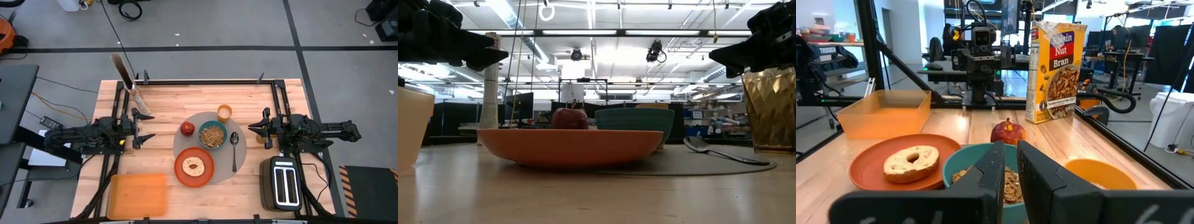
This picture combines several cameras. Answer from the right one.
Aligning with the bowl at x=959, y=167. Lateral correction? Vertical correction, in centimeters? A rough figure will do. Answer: left 7cm / down 14cm
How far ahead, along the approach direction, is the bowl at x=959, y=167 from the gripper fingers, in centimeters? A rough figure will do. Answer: approx. 18cm
